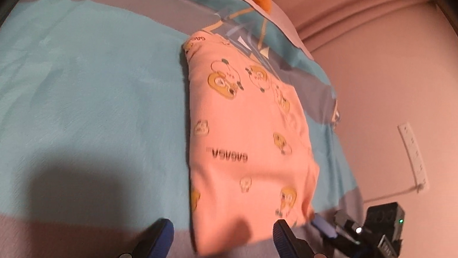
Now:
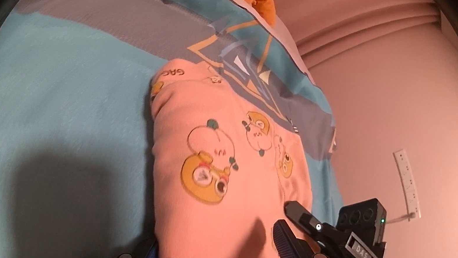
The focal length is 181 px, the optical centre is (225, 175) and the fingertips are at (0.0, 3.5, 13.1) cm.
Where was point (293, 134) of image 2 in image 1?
[288, 85]
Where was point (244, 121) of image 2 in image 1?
[246, 68]
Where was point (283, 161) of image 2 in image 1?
[281, 101]
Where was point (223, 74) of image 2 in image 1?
[230, 42]
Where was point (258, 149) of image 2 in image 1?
[259, 87]
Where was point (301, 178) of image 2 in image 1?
[297, 114]
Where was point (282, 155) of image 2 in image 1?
[280, 97]
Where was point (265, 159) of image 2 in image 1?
[266, 95]
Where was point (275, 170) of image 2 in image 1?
[276, 104]
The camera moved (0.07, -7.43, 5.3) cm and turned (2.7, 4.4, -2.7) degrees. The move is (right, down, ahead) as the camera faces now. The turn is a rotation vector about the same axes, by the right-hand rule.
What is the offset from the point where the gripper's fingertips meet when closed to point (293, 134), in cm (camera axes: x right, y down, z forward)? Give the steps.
In image 1: (288, 85)
Lens distortion: too large to triangulate
Estimated depth ≈ 21.2 cm
Right of the camera ≈ 8.6 cm
Down from the camera ≈ -5.2 cm
Offset = (right, down, depth) − fingertips = (8.6, -5.2, 21.2) − (0.0, 3.5, 13.1) = (8.6, -8.7, 8.1) cm
Is that point where the fingertips would close? no
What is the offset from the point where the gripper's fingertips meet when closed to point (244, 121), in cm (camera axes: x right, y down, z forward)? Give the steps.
In image 1: (246, 68)
Lens distortion: too large to triangulate
Estimated depth ≈ 14.2 cm
Right of the camera ≈ 1.5 cm
Down from the camera ≈ -4.4 cm
Offset = (right, down, depth) − fingertips = (1.5, -4.4, 14.2) − (0.0, 3.5, 13.1) = (1.5, -7.9, 1.1) cm
Is that point where the fingertips would close? no
